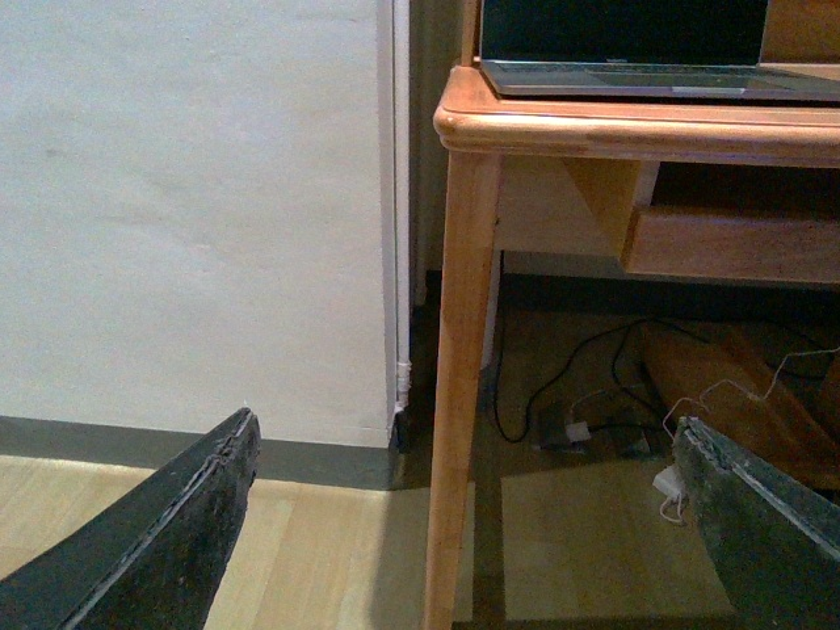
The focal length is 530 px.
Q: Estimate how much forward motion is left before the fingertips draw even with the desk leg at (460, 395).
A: 12.1 in
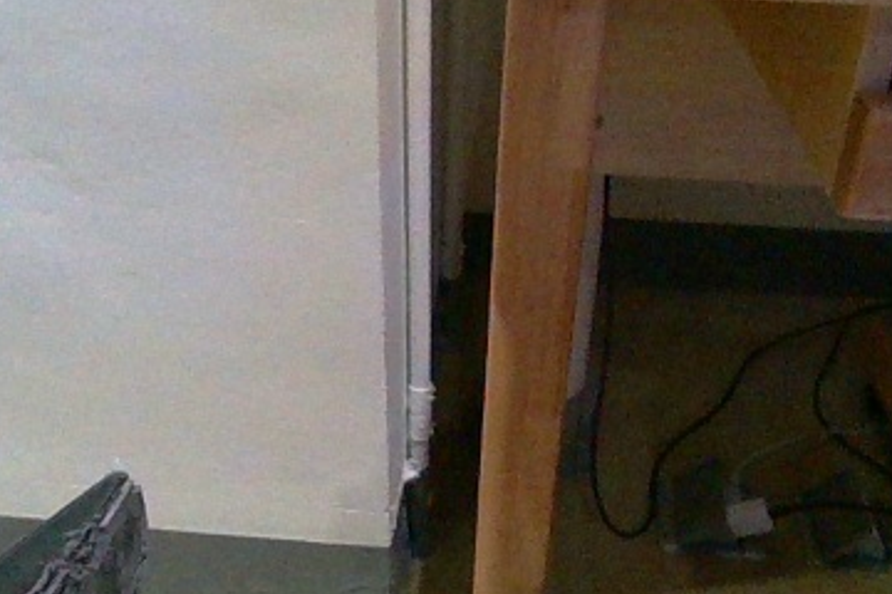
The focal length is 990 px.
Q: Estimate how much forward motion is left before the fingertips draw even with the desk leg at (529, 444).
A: 12.1 in
